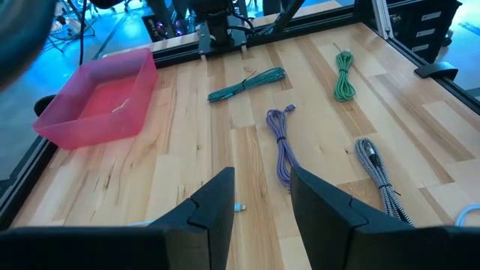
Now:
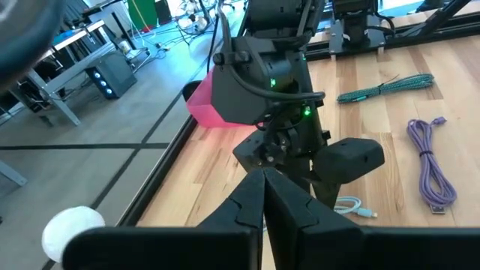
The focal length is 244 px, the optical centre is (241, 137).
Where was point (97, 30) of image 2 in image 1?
out of view
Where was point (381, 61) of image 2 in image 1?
[245, 58]
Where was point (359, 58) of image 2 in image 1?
[227, 57]
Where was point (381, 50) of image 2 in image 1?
[244, 48]
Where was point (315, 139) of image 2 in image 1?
moved
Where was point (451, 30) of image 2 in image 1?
[295, 29]
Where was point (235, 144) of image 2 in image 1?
[105, 162]
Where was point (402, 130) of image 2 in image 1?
[263, 121]
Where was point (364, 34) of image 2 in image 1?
[227, 34]
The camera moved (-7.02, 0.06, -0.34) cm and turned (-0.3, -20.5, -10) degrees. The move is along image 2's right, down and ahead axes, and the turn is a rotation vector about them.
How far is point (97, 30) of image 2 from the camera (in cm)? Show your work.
Same point in image 1: out of view, so can't triangulate
Estimated depth ≈ 361.2 cm
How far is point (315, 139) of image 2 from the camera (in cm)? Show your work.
Same point in image 1: it moved, so can't triangulate
Estimated depth ≈ 24.4 cm
